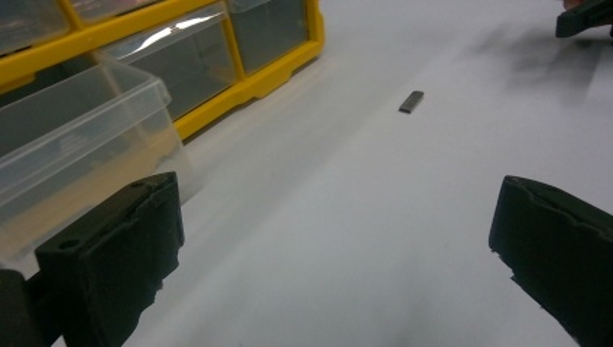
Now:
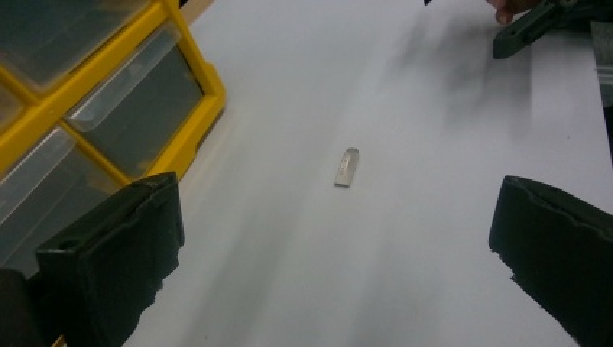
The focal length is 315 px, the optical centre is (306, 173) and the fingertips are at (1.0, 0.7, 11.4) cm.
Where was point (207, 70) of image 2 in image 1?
[318, 19]
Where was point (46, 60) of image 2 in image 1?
out of view
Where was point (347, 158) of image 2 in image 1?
[414, 96]
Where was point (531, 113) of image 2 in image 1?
[587, 93]
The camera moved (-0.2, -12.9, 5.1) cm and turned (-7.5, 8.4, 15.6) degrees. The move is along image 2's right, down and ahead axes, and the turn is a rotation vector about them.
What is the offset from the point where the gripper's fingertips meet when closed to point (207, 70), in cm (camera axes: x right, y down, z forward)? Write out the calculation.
Same point in image 1: (318, 19)
Lens distortion: small
Corrected for the turn = (318, 19) rotated by (7.5, -8.4, -15.6) degrees = (219, -29)
Parallax in y = -29 − 70 = -99 px
Pixels from centre = -29 − 173 = -202 px
Depth = (focal length × move down − pixels from centre × move ahead) ÷ parallax = (315 × (-12.9) − (-202) × 5.1) ÷ (-99) = (-4063.5 − (-1030.2)) ÷ (-99) = -3033.3 ÷ (-99) = 30.6 cm
Right of the camera = (x − centre x) × depth ÷ focal length = (207 − 306) × 30.6 ÷ 315 = -9.6 cm
Down from the camera = (y − centre y) × depth ÷ focal length = (70 − 173) × 30.6 ÷ 315 = -10.0 cm
From the fingertips = (right, down, depth) − fingertips = (-9.6, -10.0, 30.6) − (1.0, 0.7, 11.4) = (-10.6, -10.7, 19.2) cm
Would closing now pinch that exact spot? no
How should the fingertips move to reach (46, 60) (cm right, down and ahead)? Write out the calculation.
Same point in image 1: out of view, so can't triangulate
Estimated depth ≈ 18.9 cm
Right of the camera ≈ -15.8 cm
Down from the camera ≈ -6.9 cm
From the fingertips = (right, down, depth) − fingertips = (-15.8, -6.9, 18.9) − (1.0, 0.7, 11.4) = (-16.8, -7.6, 7.5) cm
Would closing now pinch that exact spot? no
